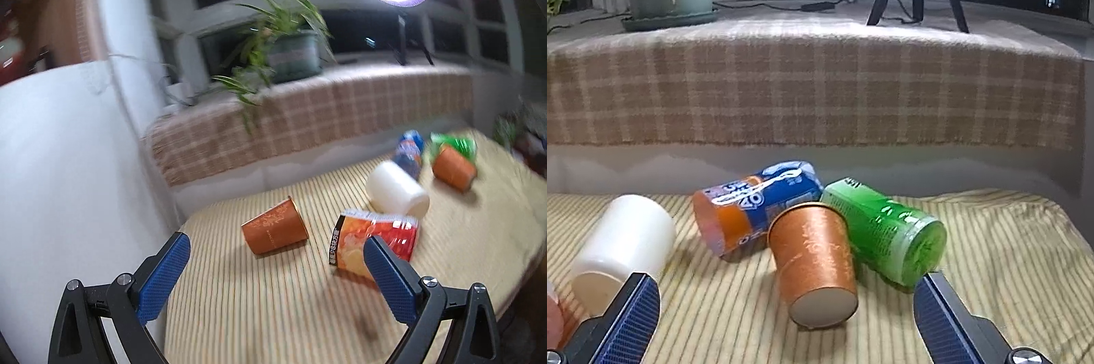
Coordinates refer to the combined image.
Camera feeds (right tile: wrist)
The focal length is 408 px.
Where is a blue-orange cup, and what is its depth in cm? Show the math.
Pixel: (756, 208)
Edge pixels: (699, 230), (816, 173)
Span in pixels = sqrt((816 - 699)^2 + (230 - 173)^2) = 130 px
Actual span: about 12.9 cm
Distance from the camera = focal length * actual span / span in pixels = 408 * 12.9 / 130 = 40.5 cm
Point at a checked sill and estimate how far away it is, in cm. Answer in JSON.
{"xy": [762, 87], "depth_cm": 44.6}
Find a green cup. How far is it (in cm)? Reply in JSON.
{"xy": [885, 230], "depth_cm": 32.9}
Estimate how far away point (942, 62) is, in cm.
42.2
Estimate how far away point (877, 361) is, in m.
0.267
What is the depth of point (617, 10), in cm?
107.4
